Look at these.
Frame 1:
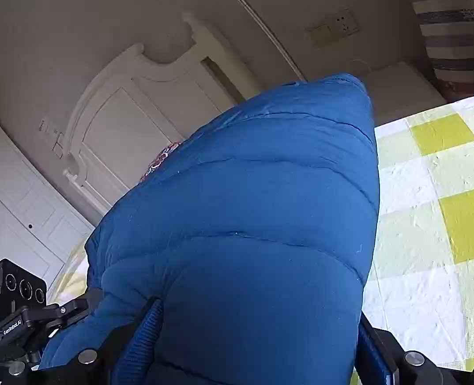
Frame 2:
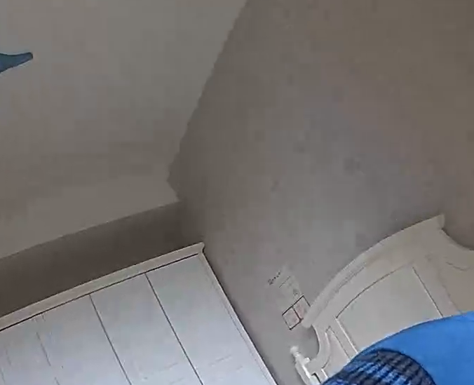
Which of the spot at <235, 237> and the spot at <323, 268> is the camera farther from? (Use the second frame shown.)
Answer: the spot at <235, 237>
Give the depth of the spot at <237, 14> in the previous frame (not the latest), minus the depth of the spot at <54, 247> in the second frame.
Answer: -2.091 m
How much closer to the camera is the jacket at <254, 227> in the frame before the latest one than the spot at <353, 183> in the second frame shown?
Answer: 1.669 m
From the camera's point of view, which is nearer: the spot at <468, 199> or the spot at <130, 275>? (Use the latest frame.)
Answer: the spot at <468, 199>
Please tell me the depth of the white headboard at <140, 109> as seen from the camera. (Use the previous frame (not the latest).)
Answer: approx. 1.196 m
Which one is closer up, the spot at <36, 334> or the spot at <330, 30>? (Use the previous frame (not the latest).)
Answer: the spot at <36, 334>
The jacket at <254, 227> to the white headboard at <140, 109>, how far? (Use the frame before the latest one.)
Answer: approx. 1.264 m
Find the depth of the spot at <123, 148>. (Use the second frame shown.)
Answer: approx. 2.800 m
